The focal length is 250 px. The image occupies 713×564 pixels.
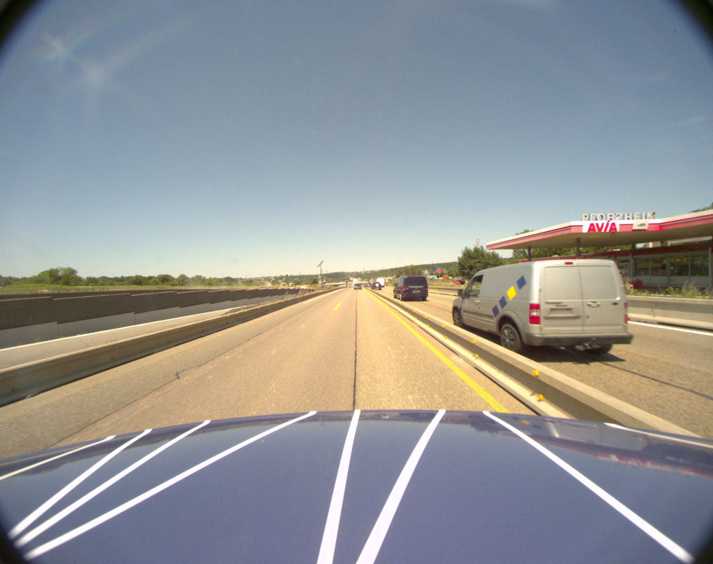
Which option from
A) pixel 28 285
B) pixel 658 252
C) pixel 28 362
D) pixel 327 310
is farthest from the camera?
pixel 28 285

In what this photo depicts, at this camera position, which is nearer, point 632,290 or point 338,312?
point 632,290

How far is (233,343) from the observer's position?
747cm

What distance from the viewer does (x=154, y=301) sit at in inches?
1758

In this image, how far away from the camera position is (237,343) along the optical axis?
739cm

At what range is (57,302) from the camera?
100 ft

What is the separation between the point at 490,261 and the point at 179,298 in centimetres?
6730

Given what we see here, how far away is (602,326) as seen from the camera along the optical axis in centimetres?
332

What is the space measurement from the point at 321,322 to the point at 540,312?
8016mm

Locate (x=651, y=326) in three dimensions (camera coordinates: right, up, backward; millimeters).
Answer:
(3885, -550, -3312)

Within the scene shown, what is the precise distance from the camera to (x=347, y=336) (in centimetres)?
748

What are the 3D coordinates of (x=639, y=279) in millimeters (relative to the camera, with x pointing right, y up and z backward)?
(3766, 67, -3354)

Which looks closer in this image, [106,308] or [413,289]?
[413,289]

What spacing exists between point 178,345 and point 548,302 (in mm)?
8878

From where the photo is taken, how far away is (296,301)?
21093 millimetres

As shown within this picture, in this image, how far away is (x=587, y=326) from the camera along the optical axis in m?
3.34

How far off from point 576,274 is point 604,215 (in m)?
21.5

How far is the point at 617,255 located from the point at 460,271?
108 feet

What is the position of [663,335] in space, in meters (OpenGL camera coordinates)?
(4.11, -0.68, -3.37)

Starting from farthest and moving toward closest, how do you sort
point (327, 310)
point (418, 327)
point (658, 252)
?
1. point (658, 252)
2. point (327, 310)
3. point (418, 327)

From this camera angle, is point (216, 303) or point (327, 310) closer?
point (327, 310)

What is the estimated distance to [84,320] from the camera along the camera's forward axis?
33.0m

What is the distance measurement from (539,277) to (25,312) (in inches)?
1817
